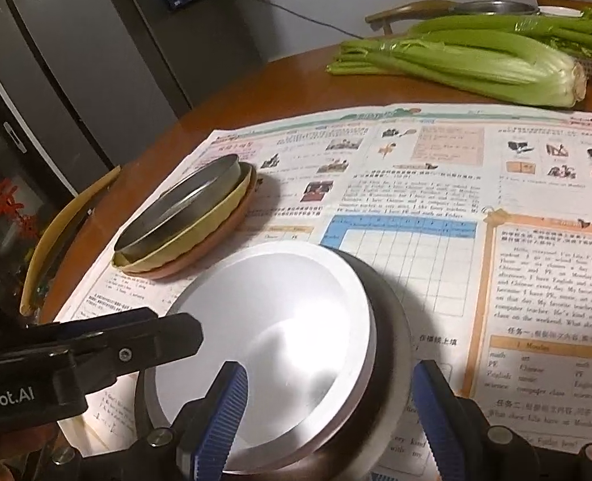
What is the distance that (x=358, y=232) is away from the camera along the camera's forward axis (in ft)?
0.793

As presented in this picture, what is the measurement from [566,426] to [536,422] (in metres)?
0.016

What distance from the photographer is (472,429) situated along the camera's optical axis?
2.70 inches

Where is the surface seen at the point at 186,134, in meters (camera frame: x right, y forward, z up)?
(-0.204, 0.603, 0.199)

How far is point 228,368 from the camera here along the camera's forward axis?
109 millimetres

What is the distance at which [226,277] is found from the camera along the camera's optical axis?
0.587 ft

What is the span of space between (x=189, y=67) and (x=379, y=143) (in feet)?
3.239

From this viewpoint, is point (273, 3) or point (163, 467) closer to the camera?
point (163, 467)

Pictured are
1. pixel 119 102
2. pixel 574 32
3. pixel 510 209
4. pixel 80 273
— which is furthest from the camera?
pixel 119 102

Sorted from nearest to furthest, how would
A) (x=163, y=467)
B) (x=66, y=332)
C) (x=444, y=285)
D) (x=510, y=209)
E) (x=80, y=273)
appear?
1. (x=163, y=467)
2. (x=66, y=332)
3. (x=444, y=285)
4. (x=510, y=209)
5. (x=80, y=273)

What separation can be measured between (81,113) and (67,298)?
3.522 feet

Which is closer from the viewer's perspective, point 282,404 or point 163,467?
point 163,467

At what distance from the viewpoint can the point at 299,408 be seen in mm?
156

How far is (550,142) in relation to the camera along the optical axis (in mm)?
237

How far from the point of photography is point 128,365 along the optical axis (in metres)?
0.113

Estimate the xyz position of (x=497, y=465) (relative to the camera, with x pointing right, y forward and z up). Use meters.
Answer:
(0.045, 0.056, -0.050)

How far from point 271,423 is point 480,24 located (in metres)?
0.536

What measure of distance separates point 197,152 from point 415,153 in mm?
336

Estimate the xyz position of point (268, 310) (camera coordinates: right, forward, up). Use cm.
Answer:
(-1.5, 18.6, -3.8)

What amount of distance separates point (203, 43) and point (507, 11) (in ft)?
3.313

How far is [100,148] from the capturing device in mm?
1222

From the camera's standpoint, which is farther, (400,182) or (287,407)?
(400,182)

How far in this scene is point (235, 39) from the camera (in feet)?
4.145
